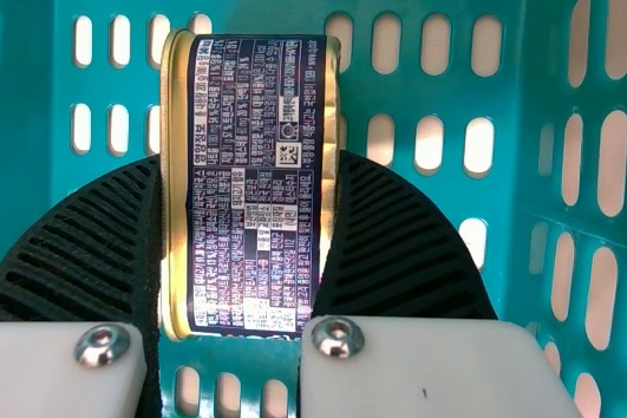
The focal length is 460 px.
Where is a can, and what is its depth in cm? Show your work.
Location: (249, 102)
Edge pixels: (244, 335), (250, 36)
Apparent span = √((250 − 244)² + (335 − 36)²) = 299 px
True span ≈ 8.7 cm
Distance from the camera = focal length × true span / apparent span = 460 × 8.7 / 299 = 13.4 cm
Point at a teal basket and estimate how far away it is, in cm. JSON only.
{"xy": [514, 37], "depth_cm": 16.9}
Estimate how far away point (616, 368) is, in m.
0.12
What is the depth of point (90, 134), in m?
0.19
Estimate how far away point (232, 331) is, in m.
0.14
